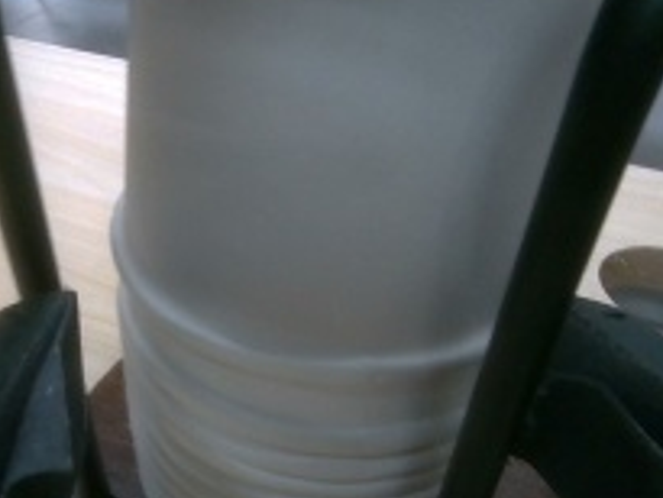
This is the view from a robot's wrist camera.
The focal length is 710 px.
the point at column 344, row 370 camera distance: 9 centimeters
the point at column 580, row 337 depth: 9 centimeters
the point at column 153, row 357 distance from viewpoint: 9 centimeters
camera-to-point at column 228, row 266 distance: 8 centimeters
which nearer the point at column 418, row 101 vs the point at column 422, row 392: The point at column 418, row 101
